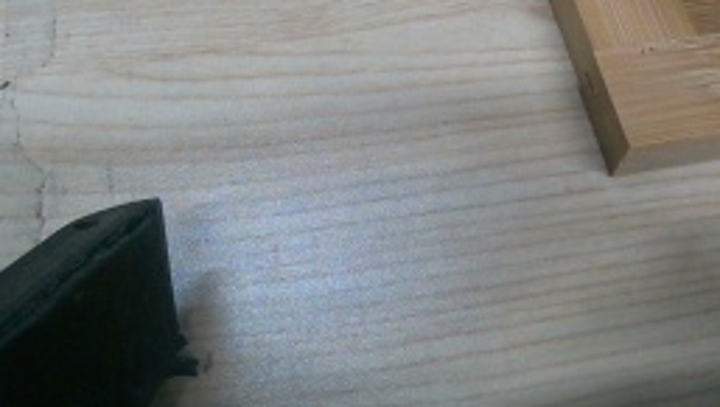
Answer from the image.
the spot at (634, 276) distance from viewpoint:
0.095 m
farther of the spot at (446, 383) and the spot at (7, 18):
The spot at (7, 18)
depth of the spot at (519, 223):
0.100 m
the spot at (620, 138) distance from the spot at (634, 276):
0.023 m
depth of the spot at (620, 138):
0.099 m
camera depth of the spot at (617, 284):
0.094 m
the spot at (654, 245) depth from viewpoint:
0.097 m
